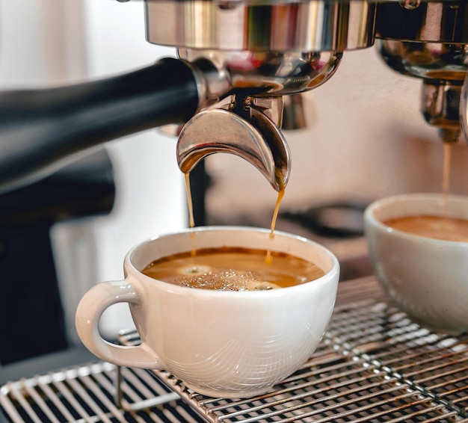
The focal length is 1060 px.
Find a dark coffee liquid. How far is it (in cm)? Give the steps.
Location: (233, 270)
Opposite edges: (145, 268), (323, 271)
Size in pixels = sqrt((323 - 145)**2 + (271 - 268)**2) = 178 px
Physical size ~ 8.2 cm
Depth = focal length * physical size / size in pixels = 1060 * 8.2 / 178 = 48.8 cm
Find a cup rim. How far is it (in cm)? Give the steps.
Location: (238, 294)
Opposite edges: (125, 261), (338, 268)
Size in pixels = sqrt((338 - 125)**2 + (268 - 261)**2) = 213 px
Physical size ~ 8.9 cm
Depth = focal length * physical size / size in pixels = 1060 * 8.9 / 213 = 44.3 cm
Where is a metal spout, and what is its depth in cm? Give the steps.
Location: (236, 143)
Opposite edges: (182, 131), (288, 155)
Size in pixels = sqrt((288 - 182)**2 + (155 - 131)**2) = 109 px
Physical size ~ 4.3 cm
Depth = focal length * physical size / size in pixels = 1060 * 4.3 / 109 = 41.8 cm
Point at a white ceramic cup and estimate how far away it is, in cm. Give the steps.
Location: (217, 318)
Opposite edges: (75, 320), (331, 312)
Size in pixels = sqrt((331 - 75)**2 + (320 - 312)**2) = 256 px
Physical size ~ 10.7 cm
Depth = focal length * physical size / size in pixels = 1060 * 10.7 / 256 = 44.3 cm
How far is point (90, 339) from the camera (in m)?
0.444
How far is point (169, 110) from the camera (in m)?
0.404
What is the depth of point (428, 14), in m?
0.446
